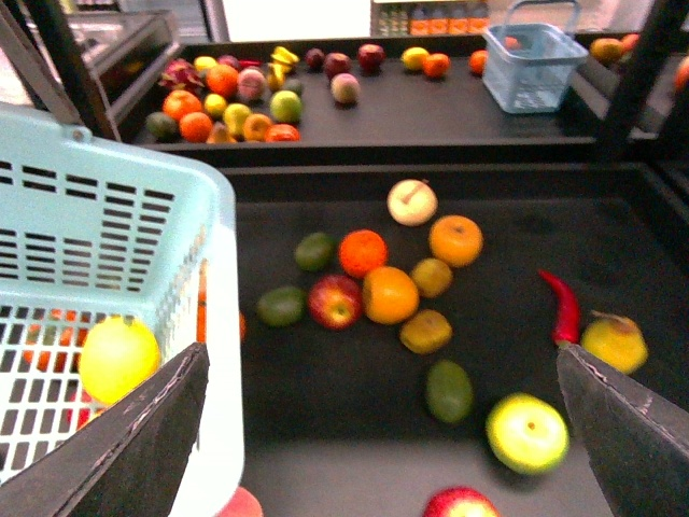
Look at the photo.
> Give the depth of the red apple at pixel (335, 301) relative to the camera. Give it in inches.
25.7 inches
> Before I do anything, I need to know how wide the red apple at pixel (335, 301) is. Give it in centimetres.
8.4 centimetres
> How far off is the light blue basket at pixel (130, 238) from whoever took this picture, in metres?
0.406 metres
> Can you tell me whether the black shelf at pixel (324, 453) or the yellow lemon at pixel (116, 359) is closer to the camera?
The yellow lemon
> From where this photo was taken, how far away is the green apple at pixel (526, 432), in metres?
0.485 metres
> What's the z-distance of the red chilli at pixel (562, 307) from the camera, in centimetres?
67.5 centimetres
